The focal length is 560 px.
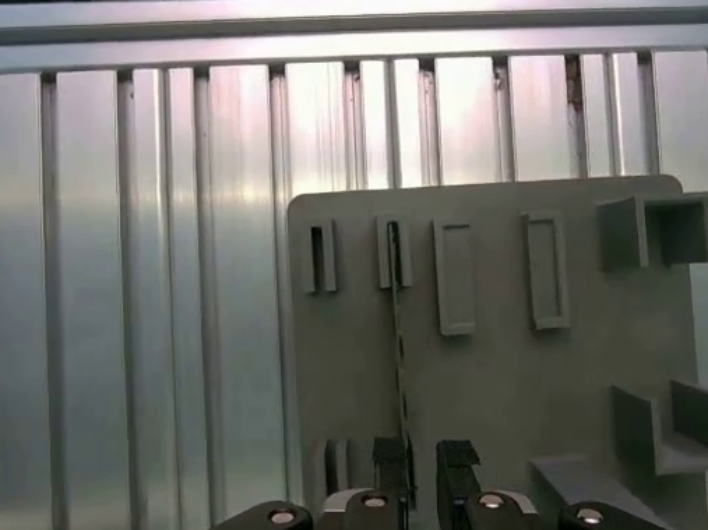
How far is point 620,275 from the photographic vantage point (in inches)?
10.97

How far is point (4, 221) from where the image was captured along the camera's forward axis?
29.3cm

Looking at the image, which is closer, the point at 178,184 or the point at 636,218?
the point at 636,218

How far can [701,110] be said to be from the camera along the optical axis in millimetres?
286

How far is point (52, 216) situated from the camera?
295 mm

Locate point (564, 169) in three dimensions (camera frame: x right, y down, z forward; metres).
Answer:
(0.112, -0.051, 0.286)

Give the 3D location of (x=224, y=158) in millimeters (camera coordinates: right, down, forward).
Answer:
(-68, -56, 292)

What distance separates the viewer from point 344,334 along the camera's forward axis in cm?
28.1

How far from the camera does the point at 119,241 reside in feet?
0.957

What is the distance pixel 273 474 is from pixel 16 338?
0.149 m

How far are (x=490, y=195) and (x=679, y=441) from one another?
15.1 cm

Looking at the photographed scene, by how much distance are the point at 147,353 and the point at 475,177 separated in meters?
0.193

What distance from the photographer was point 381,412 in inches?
11.04

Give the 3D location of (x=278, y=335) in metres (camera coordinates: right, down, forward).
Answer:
(-0.039, 0.036, 0.290)

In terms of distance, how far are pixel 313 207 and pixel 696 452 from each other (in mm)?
215

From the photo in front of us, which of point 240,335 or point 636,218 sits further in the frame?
point 240,335

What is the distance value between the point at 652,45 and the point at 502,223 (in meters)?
0.132

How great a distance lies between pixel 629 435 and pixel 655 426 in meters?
0.026

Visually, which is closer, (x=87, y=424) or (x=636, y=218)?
(x=636, y=218)

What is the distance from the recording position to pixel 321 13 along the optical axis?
28.9 centimetres

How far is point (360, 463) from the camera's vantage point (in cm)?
27.7
